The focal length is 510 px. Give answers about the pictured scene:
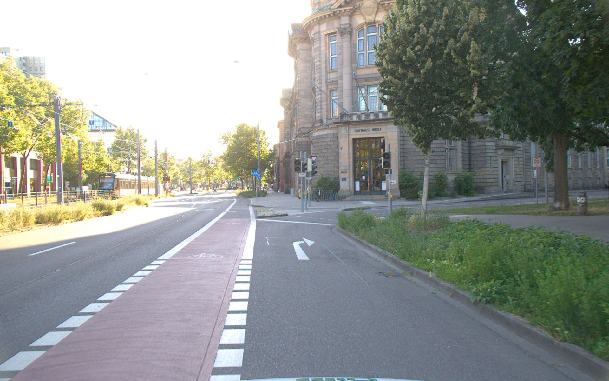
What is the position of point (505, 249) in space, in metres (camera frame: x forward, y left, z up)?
(8.26, -3.15, -0.96)

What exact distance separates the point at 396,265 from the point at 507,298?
4.35 metres

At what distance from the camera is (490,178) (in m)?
50.3

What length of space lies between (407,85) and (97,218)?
58.9ft

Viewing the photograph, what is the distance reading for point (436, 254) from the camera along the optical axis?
31.1ft

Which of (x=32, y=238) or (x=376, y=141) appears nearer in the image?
(x=32, y=238)

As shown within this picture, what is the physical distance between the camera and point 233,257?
11.6 m

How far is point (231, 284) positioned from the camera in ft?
27.4

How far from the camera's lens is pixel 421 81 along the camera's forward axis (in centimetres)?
1530

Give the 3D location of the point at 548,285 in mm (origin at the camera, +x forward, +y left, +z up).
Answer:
(5359, -2499, -980)

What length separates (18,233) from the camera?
17.6 meters

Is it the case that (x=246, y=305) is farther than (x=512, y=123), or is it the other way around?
(x=512, y=123)

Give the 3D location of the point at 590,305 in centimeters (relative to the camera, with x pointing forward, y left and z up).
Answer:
(463, -255, -102)

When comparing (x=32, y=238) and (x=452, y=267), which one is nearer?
(x=452, y=267)

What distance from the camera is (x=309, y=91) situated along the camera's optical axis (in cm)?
5734

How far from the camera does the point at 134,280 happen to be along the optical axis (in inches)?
342

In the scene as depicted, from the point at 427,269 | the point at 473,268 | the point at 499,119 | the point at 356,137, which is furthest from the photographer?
the point at 356,137

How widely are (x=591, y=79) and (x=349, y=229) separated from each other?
8196mm

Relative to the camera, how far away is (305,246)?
14.0m

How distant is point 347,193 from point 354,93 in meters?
9.23

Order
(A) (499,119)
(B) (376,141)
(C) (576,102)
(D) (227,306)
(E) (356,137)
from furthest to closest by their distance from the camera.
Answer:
(B) (376,141)
(E) (356,137)
(A) (499,119)
(C) (576,102)
(D) (227,306)

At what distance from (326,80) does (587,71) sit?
38.6 metres

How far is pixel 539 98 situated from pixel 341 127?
86.1 ft
